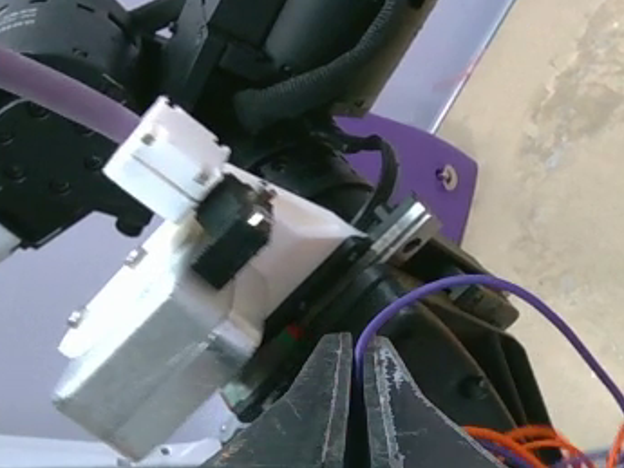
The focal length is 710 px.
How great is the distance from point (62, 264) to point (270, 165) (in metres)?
0.455

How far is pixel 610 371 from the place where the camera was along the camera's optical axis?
419 millimetres

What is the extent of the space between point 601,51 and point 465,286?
388 millimetres

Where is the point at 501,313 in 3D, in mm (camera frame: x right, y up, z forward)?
(68, -29, 250)

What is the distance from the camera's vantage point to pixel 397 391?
107mm

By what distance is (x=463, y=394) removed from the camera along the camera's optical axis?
7.97 inches

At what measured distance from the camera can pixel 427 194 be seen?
55.8 centimetres

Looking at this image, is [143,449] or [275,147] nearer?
[143,449]

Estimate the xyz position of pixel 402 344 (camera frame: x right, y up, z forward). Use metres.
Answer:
(0.025, -0.030, 0.193)

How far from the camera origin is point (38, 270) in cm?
64.2

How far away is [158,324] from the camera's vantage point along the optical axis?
0.146m

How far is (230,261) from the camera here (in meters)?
0.145

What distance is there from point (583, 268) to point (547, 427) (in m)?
0.245

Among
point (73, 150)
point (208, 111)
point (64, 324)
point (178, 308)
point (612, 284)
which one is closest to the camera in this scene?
point (178, 308)

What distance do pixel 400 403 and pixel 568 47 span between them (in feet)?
1.743

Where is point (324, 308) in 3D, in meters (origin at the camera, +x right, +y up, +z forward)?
(0.004, -0.020, 0.193)

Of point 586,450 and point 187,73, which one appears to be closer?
point 187,73

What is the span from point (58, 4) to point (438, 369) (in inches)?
6.65

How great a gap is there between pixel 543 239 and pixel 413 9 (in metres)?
0.317

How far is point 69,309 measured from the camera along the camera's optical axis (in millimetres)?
661

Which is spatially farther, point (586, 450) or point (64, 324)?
point (64, 324)

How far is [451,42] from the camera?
0.707 metres

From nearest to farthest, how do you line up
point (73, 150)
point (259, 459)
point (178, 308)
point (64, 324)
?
point (259, 459)
point (178, 308)
point (73, 150)
point (64, 324)
